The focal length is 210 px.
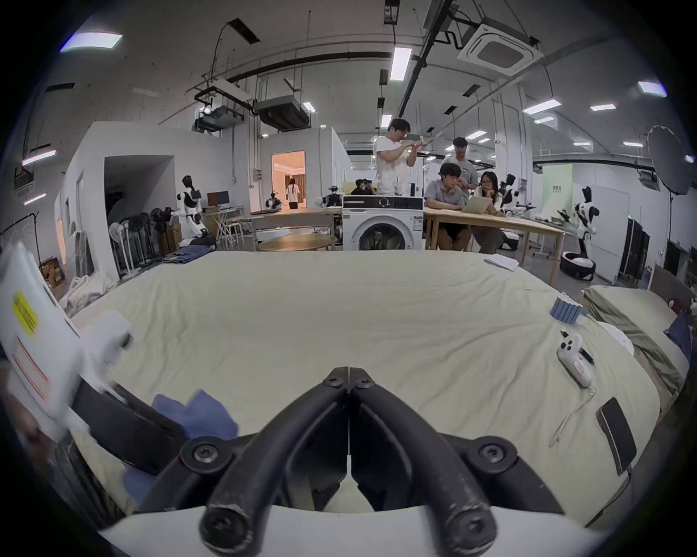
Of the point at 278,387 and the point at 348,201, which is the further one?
the point at 348,201

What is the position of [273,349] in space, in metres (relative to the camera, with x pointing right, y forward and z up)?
(-0.141, 0.357, -0.132)

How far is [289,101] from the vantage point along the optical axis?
3.618m

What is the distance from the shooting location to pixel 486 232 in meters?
1.869

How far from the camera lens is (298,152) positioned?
548.6 centimetres

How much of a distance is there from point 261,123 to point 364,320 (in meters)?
7.323

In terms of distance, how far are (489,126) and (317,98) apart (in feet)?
20.842

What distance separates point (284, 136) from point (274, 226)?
5505 mm

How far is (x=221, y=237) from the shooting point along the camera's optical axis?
4.117m

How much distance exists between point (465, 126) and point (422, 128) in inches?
81.21

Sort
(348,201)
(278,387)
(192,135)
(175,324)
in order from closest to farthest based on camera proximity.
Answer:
(278,387) < (175,324) < (348,201) < (192,135)

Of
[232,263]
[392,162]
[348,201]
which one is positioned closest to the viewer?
[232,263]

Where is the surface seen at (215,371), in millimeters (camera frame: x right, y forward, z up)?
(-231, 288, -163)

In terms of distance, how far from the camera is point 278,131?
5177mm

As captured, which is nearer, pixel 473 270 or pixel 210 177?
pixel 473 270

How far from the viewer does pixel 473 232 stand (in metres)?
2.022

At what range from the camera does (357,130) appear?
7128 millimetres

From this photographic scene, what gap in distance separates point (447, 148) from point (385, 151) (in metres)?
8.067

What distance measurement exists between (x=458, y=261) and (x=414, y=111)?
938.3 cm

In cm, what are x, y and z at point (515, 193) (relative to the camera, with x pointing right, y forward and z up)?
(318.6, 287.7, 162.3)

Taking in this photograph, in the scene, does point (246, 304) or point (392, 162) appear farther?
point (392, 162)

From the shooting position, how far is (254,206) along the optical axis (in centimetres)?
560.0

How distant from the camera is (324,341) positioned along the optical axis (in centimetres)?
38.2
